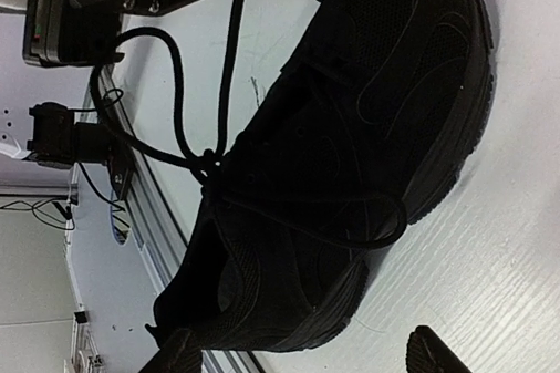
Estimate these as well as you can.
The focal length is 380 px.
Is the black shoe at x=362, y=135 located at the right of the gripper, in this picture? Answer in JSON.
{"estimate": true}

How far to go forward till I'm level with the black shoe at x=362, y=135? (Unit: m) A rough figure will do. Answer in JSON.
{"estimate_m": 0.09}

